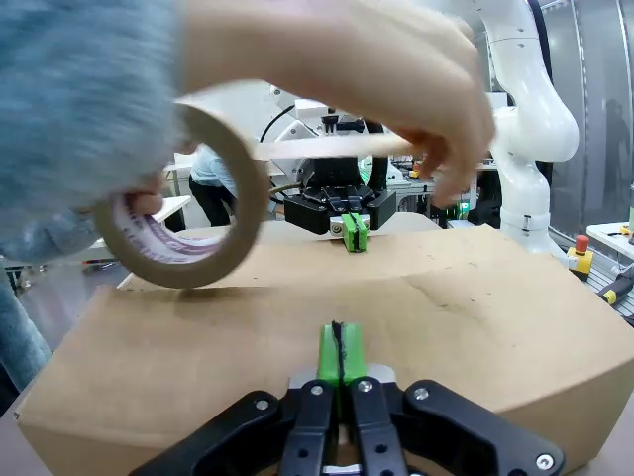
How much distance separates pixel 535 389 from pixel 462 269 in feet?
0.431

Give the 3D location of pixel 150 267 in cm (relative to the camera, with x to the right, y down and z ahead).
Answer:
(-10.9, 1.6, 22.1)

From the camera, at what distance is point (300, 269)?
28.7cm

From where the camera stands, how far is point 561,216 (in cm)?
335.1

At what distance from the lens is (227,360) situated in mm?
159

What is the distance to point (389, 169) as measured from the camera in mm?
2445

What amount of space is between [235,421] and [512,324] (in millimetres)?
155

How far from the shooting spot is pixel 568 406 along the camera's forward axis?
0.126 m

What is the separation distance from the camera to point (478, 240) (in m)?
0.315

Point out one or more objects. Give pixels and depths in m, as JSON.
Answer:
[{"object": "tape roll", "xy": [188, 268], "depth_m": 0.219}, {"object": "yellow stop button", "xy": [580, 256], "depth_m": 0.721}]

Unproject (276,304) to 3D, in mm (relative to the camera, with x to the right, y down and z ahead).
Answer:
(-23, 37, 212)

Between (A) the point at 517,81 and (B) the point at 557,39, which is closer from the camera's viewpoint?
(A) the point at 517,81

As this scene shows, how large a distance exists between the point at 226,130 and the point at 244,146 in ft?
0.043

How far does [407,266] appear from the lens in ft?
0.909

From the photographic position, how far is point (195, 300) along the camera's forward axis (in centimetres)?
22.9

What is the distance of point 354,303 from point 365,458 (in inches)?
5.51

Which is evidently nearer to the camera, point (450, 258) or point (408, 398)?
point (408, 398)

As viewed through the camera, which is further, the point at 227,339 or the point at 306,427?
the point at 227,339
